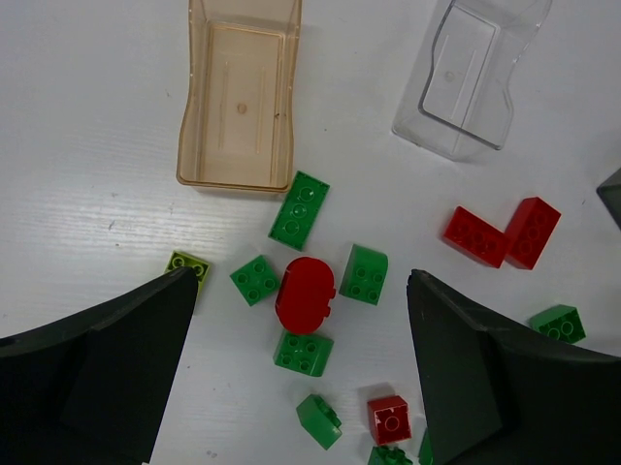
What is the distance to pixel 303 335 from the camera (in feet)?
1.052

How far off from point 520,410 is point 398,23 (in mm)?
382

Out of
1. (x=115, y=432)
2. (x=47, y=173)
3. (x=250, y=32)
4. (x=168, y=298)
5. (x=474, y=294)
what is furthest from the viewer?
(x=474, y=294)

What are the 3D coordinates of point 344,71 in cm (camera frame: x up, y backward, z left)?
(15.3, -35.2, -3.2)

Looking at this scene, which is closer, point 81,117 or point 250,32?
point 81,117

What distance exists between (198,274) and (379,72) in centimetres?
24.8

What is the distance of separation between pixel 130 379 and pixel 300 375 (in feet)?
0.842

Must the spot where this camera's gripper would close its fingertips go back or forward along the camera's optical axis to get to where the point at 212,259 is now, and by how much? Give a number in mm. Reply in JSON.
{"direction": "forward", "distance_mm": 177}

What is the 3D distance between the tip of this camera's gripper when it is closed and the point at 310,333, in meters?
0.191

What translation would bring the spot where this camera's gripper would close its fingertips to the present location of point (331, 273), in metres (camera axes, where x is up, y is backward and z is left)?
(-0.014, -0.165, -0.023)

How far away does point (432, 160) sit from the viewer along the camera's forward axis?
0.366 meters

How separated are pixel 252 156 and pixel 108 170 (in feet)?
0.393

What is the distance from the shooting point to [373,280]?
1.087 feet

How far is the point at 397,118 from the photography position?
0.360 metres

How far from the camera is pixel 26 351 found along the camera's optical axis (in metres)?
0.067

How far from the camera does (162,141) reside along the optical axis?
321 mm

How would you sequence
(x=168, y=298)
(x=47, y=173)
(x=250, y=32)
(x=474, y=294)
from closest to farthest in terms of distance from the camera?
(x=168, y=298) → (x=47, y=173) → (x=250, y=32) → (x=474, y=294)

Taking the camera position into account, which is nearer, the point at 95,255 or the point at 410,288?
the point at 410,288

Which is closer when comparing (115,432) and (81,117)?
(115,432)

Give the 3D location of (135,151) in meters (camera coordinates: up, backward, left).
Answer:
(0.071, -0.317, 0.147)

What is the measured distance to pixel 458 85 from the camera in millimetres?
372

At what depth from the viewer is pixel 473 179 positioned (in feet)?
1.224

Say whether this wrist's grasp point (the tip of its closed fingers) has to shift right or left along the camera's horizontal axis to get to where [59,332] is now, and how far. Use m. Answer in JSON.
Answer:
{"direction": "left", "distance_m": 0.050}

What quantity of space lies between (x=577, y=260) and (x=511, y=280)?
0.266ft

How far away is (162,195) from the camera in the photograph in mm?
321

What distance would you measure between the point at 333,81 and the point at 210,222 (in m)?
0.170

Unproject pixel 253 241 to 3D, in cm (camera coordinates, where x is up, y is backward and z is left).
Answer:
(-0.5, -33.4, 5.0)
